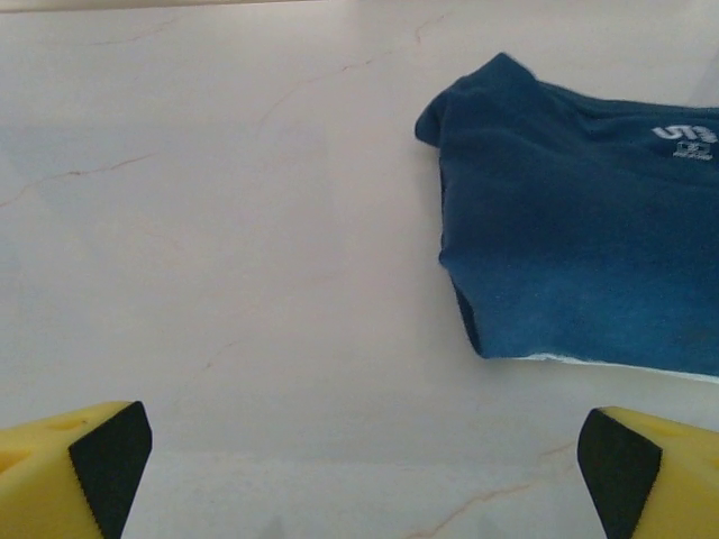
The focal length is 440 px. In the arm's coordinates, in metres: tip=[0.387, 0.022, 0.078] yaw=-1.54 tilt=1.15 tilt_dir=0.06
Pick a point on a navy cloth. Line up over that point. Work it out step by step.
Navy cloth: pixel (580, 253)
Going straight down, the gripper lands at: (371, 494)
Offset right in the picture: about 0.066 m
Offset up in the picture: about 0.057 m
Picture right, in the arm's axes = (cos(yaw), sin(yaw)) = (cos(-1.54), sin(-1.54)) = (0.031, -1.000)
Picture up, in the arm's axes = (-sin(yaw), cos(yaw)) = (1.000, 0.031)
Move = offset right * picture right + offset up * picture up = 0.066 * (0.031, -1.000) + 0.057 * (1.000, 0.031) = (0.059, -0.064) m
Goal = tip + move = (0.387, 0.022) + (0.059, -0.064) = (0.446, -0.042) m
Length of the move = sqrt(0.059^2 + (-0.064)^2) = 0.087 m
Lined up before moving (within 0.02 m)? 0.087 >= 0.02, so no
